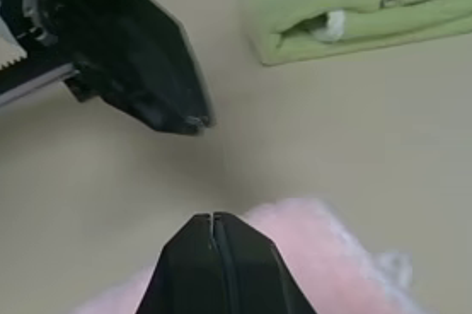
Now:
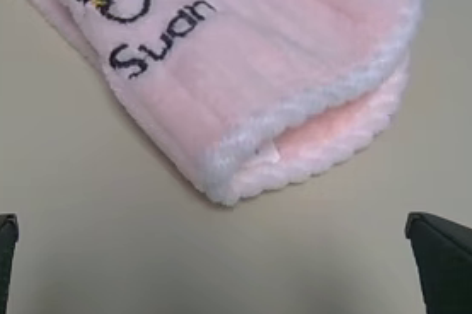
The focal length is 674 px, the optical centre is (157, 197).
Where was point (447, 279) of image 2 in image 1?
on the gripper
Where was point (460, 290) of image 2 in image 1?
on the gripper
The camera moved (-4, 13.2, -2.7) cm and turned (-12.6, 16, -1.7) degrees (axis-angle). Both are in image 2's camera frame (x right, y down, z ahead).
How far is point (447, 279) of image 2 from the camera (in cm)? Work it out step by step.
In image 1: it moves with the camera, so can't triangulate
Depth ≈ 11.1 cm
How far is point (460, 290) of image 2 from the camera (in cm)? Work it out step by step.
In image 1: it moves with the camera, so can't triangulate
Depth ≈ 10.6 cm
